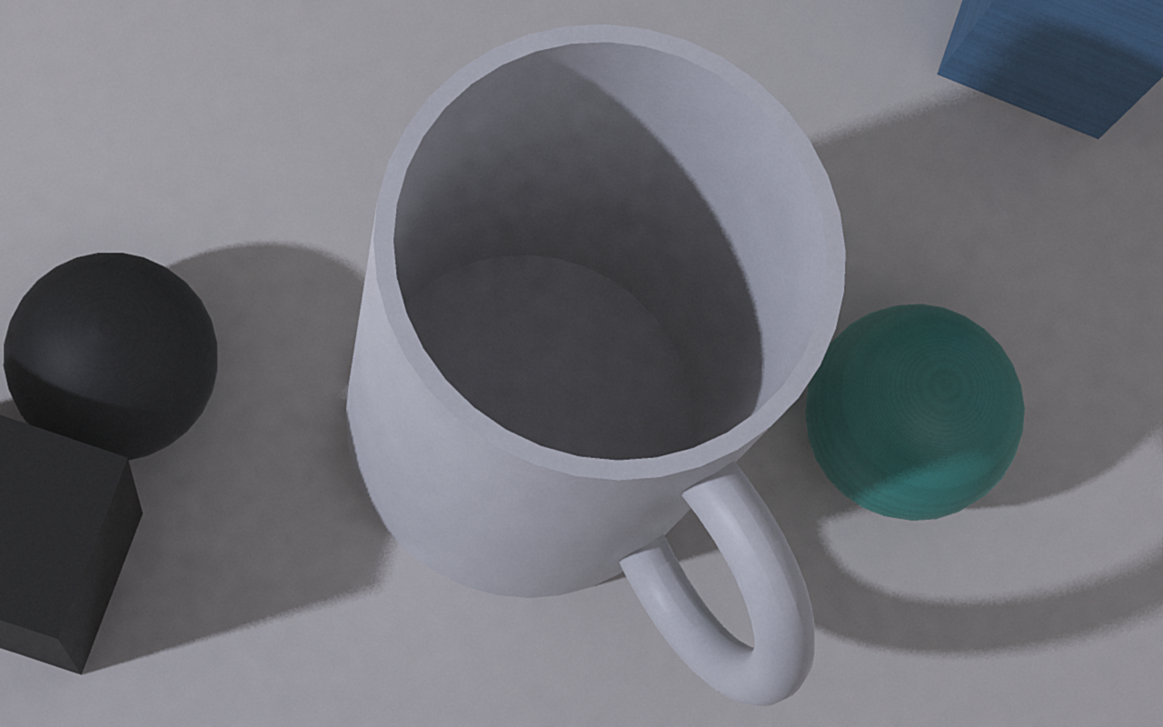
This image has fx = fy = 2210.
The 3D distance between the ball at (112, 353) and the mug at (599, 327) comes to 10.2 cm.
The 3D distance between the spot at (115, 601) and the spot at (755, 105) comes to 16.6 cm.
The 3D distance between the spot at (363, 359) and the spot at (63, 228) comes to 10.1 cm.
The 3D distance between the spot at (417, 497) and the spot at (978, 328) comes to 11.7 cm.
